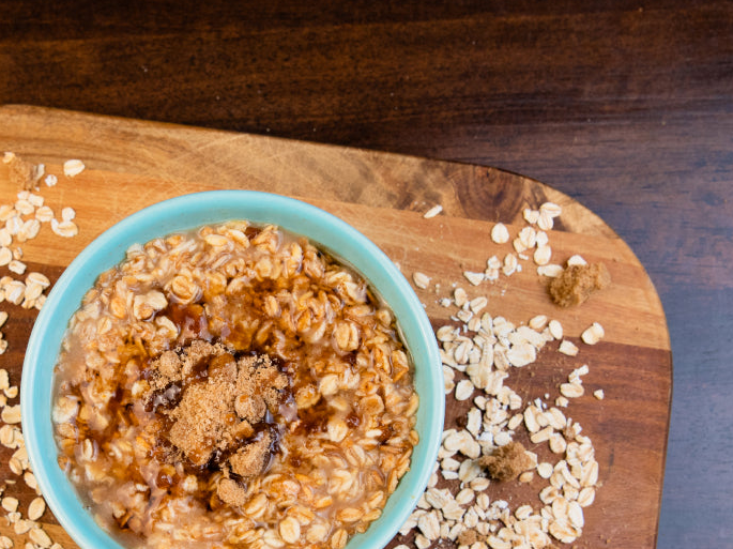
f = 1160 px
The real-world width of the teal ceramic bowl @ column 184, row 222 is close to 158 millimeters.
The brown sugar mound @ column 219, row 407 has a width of 54 millimeters.
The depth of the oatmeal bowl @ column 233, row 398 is 431 millimeters.
